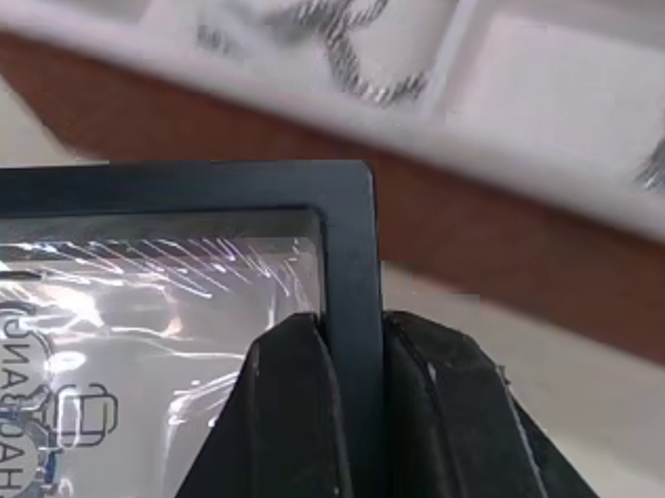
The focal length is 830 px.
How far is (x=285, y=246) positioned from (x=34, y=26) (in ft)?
0.23

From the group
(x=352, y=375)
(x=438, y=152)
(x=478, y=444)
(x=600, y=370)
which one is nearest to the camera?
(x=478, y=444)

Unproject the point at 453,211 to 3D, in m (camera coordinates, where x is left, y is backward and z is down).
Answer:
(-0.019, -0.138, -0.006)

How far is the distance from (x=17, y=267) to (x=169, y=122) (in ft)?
0.19

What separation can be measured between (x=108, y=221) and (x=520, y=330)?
0.10 metres

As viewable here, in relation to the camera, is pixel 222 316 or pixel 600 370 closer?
pixel 222 316

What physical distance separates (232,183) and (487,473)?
0.162 feet

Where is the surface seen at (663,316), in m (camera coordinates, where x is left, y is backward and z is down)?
(-0.056, -0.144, 0.011)

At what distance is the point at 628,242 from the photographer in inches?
4.88

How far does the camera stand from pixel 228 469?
0.07 m

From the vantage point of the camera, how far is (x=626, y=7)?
19.1 cm

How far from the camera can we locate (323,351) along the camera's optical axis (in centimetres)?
8.6

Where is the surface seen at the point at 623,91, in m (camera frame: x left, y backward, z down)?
(-0.063, -0.187, -0.035)

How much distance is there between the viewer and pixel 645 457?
16.4 centimetres

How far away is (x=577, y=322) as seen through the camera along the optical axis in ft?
0.54

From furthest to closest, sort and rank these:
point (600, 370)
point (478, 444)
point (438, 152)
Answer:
point (600, 370) > point (438, 152) > point (478, 444)

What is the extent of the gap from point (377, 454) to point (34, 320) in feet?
0.15

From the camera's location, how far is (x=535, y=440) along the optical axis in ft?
0.24

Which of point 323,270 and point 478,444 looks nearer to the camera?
point 478,444

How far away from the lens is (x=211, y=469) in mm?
71

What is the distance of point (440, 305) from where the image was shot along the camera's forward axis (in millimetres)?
176

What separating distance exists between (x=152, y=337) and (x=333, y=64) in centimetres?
10.7

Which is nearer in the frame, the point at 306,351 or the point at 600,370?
the point at 306,351
